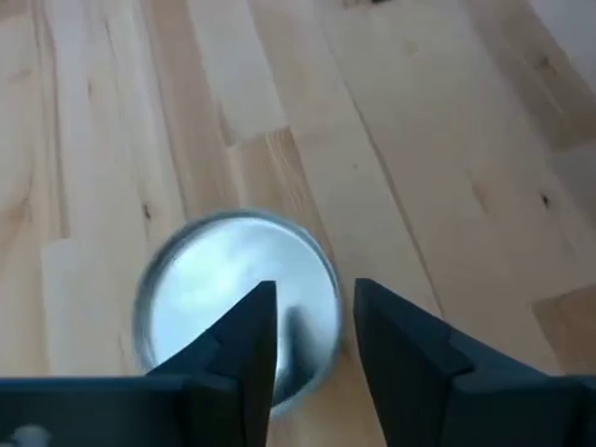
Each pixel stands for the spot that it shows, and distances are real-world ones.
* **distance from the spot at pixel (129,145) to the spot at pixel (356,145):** 6.0 inches
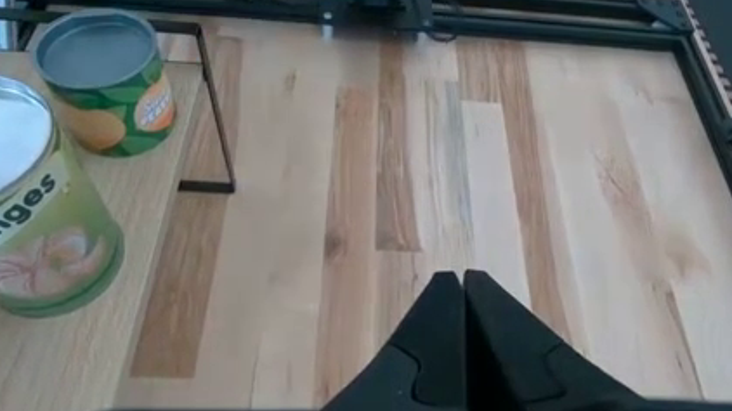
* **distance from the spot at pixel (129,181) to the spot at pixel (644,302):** 16.5 inches
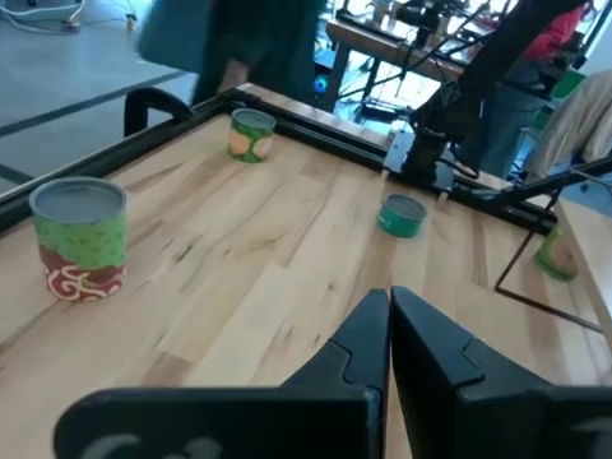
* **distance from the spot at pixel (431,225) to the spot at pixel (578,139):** 98.5 inches
